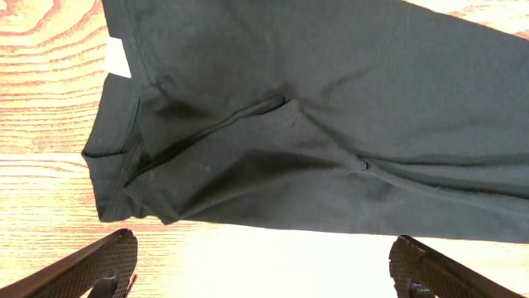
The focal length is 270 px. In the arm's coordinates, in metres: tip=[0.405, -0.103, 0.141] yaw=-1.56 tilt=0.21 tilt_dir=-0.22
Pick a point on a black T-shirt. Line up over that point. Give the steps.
Black T-shirt: pixel (316, 115)
Where the gripper would land: (256, 145)
Gap right in the picture ≈ 0.051 m
Gap up in the picture ≈ 0.027 m
Picture right, in the arm's axes = (cos(yaw), sin(yaw)) = (cos(-1.56), sin(-1.56)) = (0.011, -1.000)
Picture up, in the arm's axes = (-sin(yaw), cos(yaw)) = (1.000, 0.011)
Move = gap right × picture right + gap up × picture up = 0.051 × (0.011, -1.000) + 0.027 × (1.000, 0.011) = (0.028, -0.051) m
Goal = tip + move = (0.405, -0.103) + (0.028, -0.051) = (0.433, -0.154) m
Distance to move = √(0.028² + (-0.051)²) = 0.058 m
Already lined up (within 0.02 m)? 0.058 ≥ 0.02, so no
